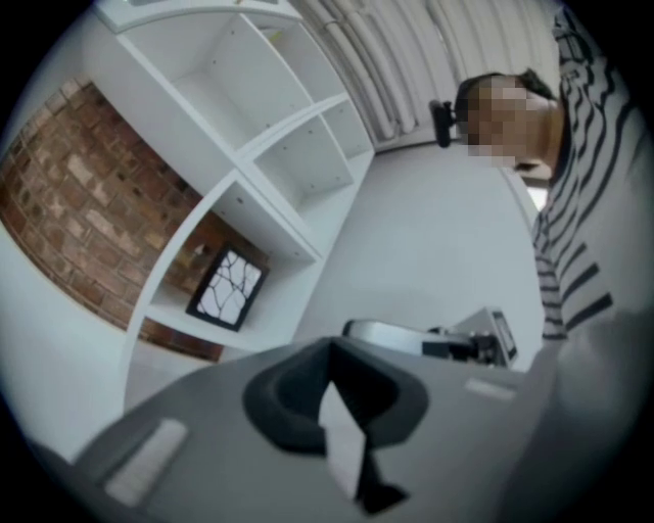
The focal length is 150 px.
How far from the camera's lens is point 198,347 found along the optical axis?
0.346 metres

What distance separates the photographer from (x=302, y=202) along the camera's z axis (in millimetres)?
633

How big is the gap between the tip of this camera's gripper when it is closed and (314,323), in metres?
0.652

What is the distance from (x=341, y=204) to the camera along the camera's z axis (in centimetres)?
48.3

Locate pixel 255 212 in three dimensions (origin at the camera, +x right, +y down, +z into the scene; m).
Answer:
(-0.148, -0.098, 0.288)

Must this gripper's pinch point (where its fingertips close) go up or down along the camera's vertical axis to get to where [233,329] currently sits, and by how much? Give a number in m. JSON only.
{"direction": "down", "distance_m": 0.084}

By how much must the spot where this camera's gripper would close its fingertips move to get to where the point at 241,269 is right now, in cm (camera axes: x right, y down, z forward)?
(-18.0, -3.7, 17.0)

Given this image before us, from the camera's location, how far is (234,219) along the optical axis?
351mm

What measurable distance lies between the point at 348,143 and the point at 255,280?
75.4 centimetres

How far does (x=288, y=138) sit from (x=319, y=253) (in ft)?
1.379

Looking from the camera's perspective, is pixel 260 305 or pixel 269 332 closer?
pixel 269 332

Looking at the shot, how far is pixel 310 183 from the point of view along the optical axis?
1.947ft

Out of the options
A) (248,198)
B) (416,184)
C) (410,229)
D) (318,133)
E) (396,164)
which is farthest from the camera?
(396,164)

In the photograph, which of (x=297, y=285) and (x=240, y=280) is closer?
(x=240, y=280)

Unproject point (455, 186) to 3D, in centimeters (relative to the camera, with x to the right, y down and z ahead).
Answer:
(76.6, -45.4, 72.4)

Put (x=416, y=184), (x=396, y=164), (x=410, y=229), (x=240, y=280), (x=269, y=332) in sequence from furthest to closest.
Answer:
1. (x=396, y=164)
2. (x=416, y=184)
3. (x=410, y=229)
4. (x=269, y=332)
5. (x=240, y=280)

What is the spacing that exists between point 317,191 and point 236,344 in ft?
1.977

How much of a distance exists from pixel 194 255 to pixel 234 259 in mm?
269

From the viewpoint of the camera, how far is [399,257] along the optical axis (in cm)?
68.7

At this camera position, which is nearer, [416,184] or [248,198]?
[248,198]

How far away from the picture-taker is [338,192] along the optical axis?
21.05 inches

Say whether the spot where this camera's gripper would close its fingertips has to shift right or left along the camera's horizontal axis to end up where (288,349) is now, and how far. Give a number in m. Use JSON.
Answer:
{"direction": "left", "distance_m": 0.033}

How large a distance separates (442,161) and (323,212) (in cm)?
112.1

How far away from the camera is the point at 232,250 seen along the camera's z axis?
0.863ft

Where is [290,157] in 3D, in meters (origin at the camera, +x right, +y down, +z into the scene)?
(-0.144, -0.391, 0.509)

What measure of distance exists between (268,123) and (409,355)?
66.3cm

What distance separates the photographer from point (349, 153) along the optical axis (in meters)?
0.694
